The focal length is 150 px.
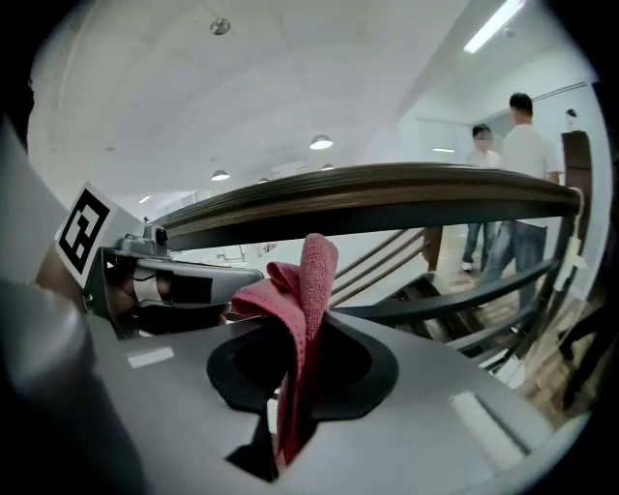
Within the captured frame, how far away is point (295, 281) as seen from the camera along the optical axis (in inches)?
4.01

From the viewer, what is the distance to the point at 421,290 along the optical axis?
1310 mm

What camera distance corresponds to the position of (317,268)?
97 mm

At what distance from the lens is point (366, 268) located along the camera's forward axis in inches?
61.41

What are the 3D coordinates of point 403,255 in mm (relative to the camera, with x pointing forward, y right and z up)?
(1429, 1045, -141)

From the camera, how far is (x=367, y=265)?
1550 mm

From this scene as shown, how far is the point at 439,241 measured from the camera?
48.27 inches

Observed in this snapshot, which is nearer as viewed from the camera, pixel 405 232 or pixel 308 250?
pixel 308 250

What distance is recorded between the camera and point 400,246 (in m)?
1.41

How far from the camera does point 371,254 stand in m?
1.49

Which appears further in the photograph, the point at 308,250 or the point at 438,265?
the point at 438,265

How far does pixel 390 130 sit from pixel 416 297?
2781 mm

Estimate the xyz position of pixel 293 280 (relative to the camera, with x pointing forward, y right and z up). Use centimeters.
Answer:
(10.2, -1.1, -2.7)

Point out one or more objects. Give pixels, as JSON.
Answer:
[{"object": "handrail", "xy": [387, 198]}, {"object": "cloth", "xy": [301, 289]}]

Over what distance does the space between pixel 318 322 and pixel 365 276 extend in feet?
5.45

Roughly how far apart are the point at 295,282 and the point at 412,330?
1.55 meters

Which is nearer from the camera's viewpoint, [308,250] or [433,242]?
[308,250]

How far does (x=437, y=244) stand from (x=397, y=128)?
2137mm
